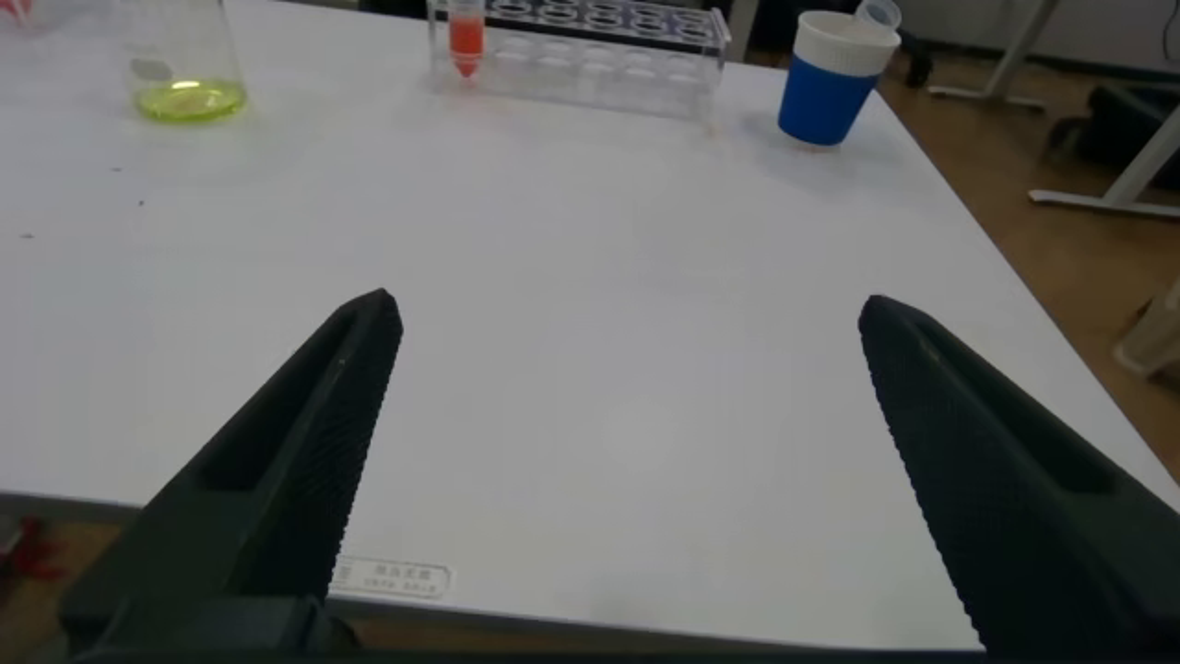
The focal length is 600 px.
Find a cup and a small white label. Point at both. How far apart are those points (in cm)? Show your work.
Cup: pixel (845, 45), depth ≈ 43.8 cm
Small white label: pixel (402, 580), depth ≈ 21.8 cm
Difference in the image plane ≈ 39.9 cm
Depth difference = 43.8 − 21.8 = 22.0 cm
Straight-line distance = √(difference in the image plane² + depth difference²) = √(39.9² + 22.0²) = 45.6 cm
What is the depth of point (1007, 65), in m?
2.620
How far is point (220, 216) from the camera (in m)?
0.355
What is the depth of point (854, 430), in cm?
29.4
